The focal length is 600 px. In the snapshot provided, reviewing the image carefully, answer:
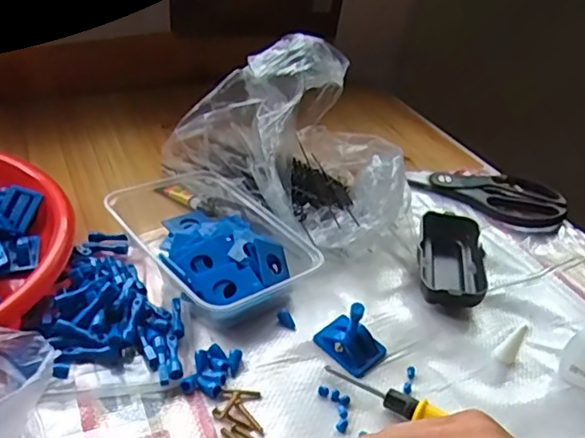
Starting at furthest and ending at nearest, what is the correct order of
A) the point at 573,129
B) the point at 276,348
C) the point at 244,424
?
1. the point at 573,129
2. the point at 276,348
3. the point at 244,424

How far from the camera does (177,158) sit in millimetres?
604

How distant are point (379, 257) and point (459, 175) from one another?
19.0cm

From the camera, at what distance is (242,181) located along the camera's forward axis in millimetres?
548

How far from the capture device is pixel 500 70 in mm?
1407

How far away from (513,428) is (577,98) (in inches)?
45.60

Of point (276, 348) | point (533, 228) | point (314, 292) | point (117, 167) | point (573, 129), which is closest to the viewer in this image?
point (276, 348)

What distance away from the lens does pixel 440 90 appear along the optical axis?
1485 mm

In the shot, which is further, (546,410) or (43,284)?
(43,284)

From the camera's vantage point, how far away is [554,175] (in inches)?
58.00

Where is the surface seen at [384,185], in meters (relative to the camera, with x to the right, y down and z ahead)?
(0.078, -0.028, 0.512)

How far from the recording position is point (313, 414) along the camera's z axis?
1.273ft

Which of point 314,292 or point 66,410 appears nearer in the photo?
point 66,410

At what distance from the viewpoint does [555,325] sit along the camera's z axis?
0.476 m

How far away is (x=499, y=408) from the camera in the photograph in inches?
15.91

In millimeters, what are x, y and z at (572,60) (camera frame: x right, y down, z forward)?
(619, -350, 1331)

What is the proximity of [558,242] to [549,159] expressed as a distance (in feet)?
3.271

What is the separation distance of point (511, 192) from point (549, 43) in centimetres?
85.4

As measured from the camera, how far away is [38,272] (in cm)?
44.8

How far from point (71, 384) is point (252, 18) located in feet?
1.850

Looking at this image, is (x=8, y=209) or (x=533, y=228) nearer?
(x=8, y=209)

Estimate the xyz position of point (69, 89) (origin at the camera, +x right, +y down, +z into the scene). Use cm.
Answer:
(-29.2, -17.1, 79.2)

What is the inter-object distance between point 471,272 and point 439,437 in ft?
0.982
